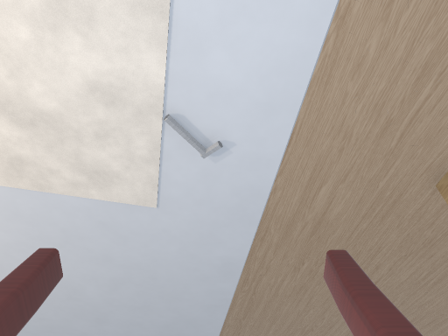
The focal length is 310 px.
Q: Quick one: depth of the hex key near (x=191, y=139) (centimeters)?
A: Roughly 35.2 cm from the viewpoint.
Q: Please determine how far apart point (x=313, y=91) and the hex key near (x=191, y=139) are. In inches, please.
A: Roughly 30.3 in.
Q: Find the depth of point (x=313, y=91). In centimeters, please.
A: 101.6 cm from the camera.
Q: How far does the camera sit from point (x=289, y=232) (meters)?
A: It's about 1.516 m away.
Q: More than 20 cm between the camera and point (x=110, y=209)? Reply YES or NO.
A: YES
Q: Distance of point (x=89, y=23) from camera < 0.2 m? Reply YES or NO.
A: NO
